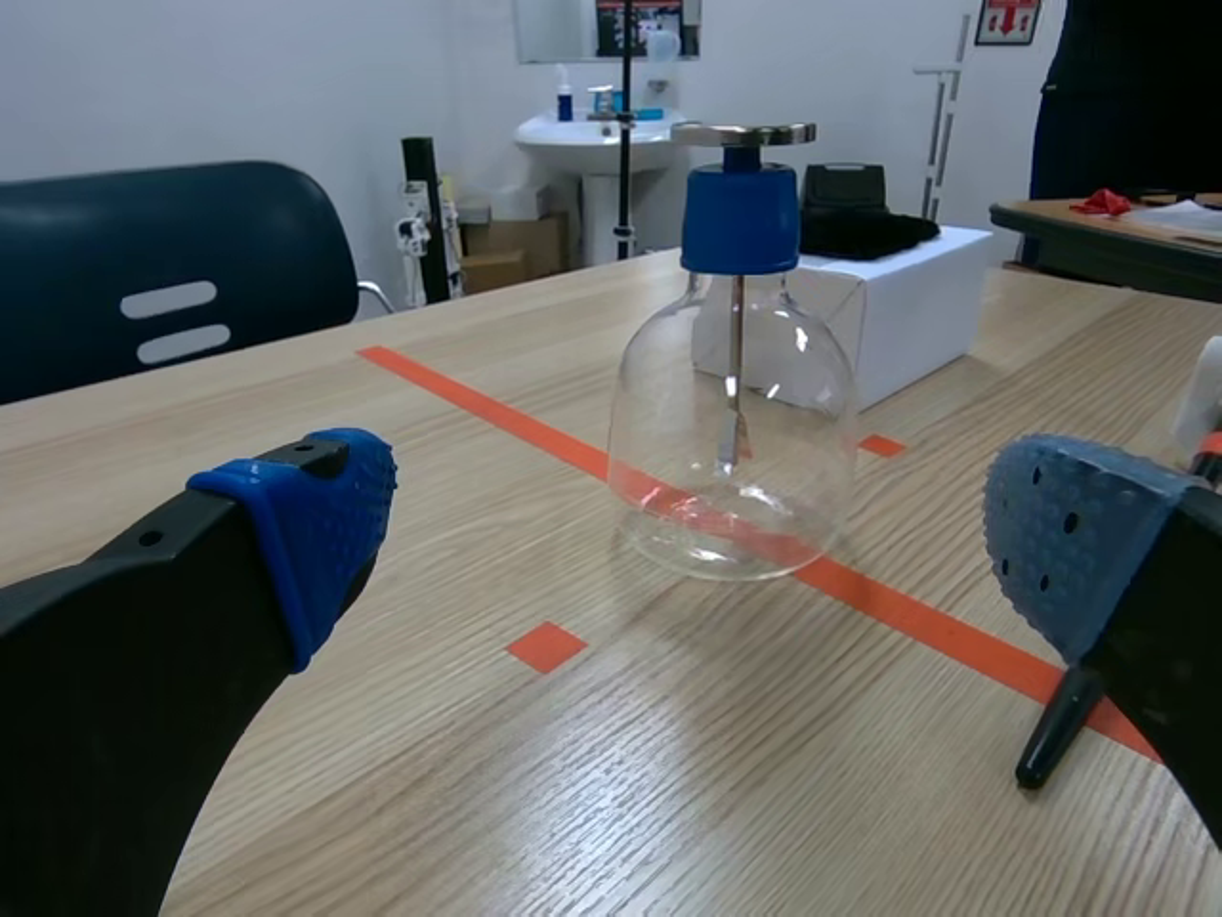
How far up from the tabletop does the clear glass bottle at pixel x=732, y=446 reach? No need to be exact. around 14 centimeters
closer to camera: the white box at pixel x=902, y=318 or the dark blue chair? the white box
